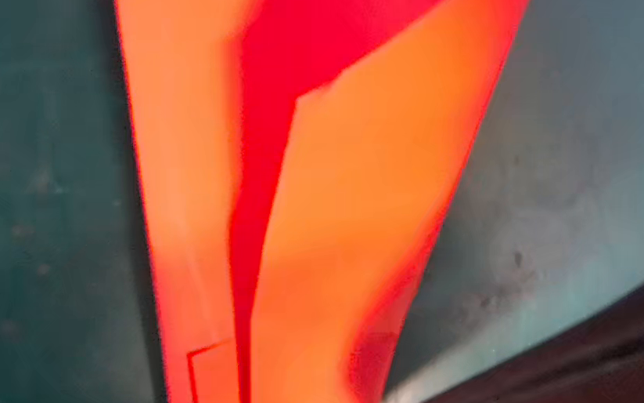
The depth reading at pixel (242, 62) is 85 mm.
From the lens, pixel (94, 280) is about 82 mm away.
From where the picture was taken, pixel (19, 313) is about 77 mm away.
